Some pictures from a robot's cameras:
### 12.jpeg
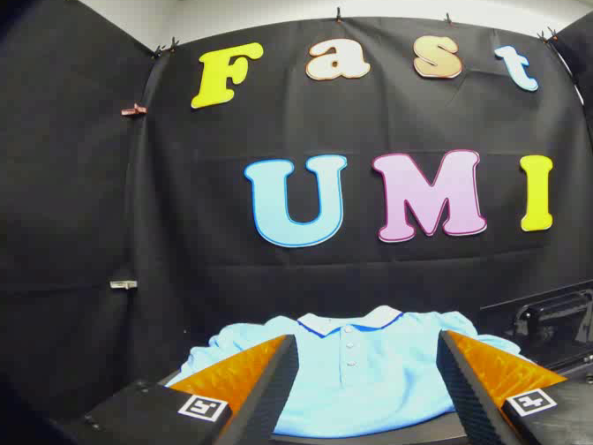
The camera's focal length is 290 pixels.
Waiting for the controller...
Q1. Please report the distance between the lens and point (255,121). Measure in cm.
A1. Roughly 96.0 cm from the viewpoint.

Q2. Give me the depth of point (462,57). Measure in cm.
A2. Point (462,57) sits about 80.6 cm away.

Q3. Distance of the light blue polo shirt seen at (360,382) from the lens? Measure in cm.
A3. I'd say 24.3 cm.

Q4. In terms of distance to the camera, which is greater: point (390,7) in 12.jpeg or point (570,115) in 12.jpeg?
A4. Point (390,7) in 12.jpeg sits farther back.

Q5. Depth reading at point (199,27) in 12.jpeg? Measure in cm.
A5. Its depth is about 110.5 cm.

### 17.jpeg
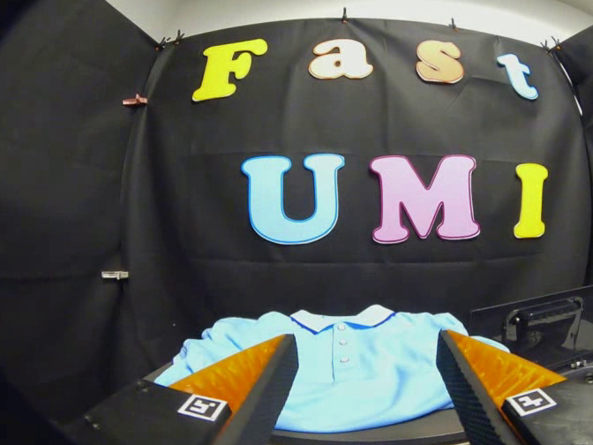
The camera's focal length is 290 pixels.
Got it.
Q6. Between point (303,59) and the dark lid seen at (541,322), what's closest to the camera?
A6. I'd say the dark lid seen at (541,322).

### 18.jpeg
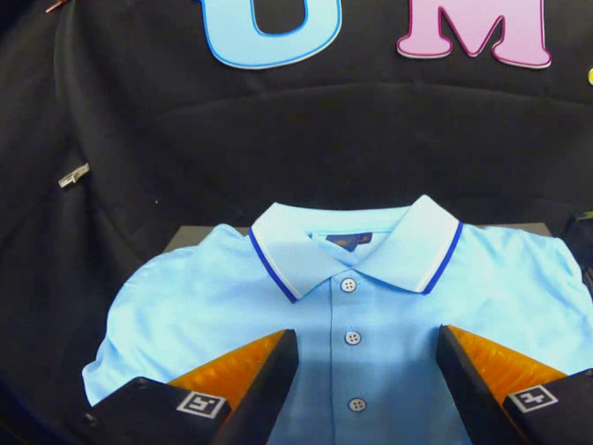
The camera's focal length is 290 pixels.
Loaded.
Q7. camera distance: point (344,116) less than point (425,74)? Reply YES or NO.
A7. NO

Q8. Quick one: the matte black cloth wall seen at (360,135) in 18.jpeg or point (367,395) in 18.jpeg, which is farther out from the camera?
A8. The farther one is the matte black cloth wall seen at (360,135) in 18.jpeg.

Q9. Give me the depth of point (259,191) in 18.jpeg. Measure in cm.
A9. 77.5 cm or so.

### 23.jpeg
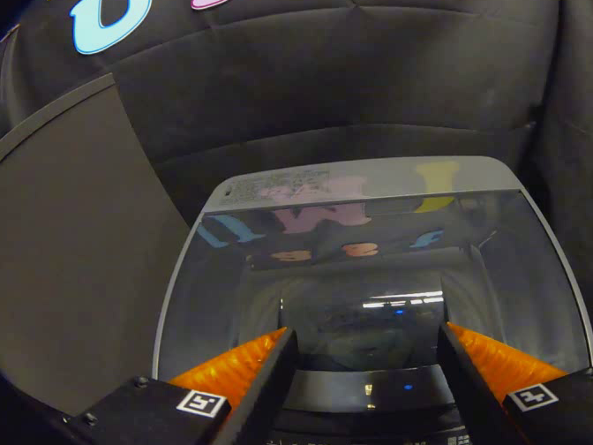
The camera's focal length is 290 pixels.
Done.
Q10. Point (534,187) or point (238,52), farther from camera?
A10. Point (534,187) is further away.

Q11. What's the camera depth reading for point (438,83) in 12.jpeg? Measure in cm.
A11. About 82.8 cm.

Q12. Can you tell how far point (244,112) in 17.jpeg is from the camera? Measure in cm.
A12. It's roughly 96.5 cm from the lens.

